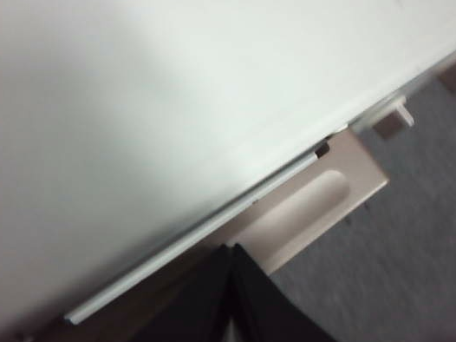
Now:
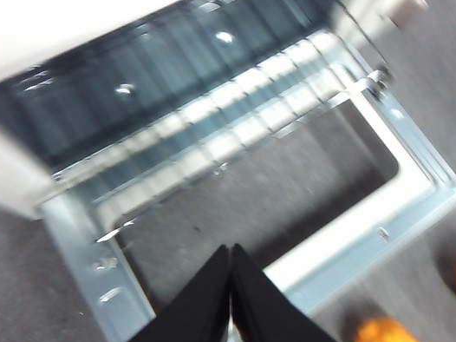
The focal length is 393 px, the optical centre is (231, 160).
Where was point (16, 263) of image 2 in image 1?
out of view
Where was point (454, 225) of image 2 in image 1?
[448, 339]
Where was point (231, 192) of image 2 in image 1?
hidden
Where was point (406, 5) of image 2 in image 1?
[393, 116]
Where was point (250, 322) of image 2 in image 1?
on the gripper
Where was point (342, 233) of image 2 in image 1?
out of view
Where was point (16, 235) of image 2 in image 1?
out of view
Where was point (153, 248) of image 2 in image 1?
out of view
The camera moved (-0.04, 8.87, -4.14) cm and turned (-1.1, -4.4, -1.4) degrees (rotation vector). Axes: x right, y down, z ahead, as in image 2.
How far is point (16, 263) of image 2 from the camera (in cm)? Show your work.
Same point in image 1: out of view, so can't triangulate
Depth ≈ 30.5 cm
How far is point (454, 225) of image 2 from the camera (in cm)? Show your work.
Same point in image 1: (448, 339)
Lens distortion: small
Without the rotation = (448, 339) rotated by (1.1, 4.4, 1.4) degrees = (482, 344)
Parallax in y = 344 − 225 = 119 px
Pixels from centre = 344 − 160 = 184 px
Depth = (focal length × move down − pixels from centre × move ahead) ÷ parallax = (393 × 8.87 − 184 × (-4.14)) ÷ 119 = (3485.91 − (-761.76)) ÷ 119 = 4247.67 ÷ 119 = 35.7 cm
